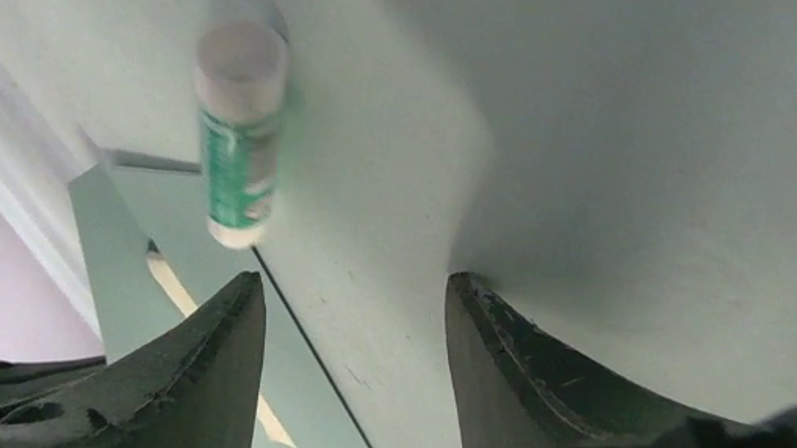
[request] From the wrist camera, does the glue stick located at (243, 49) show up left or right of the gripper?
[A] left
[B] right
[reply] [A] left
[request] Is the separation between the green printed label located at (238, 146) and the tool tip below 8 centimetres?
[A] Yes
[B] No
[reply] [A] Yes
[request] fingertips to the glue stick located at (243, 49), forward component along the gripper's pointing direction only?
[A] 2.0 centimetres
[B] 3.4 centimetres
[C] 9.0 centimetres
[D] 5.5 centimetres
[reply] [B] 3.4 centimetres
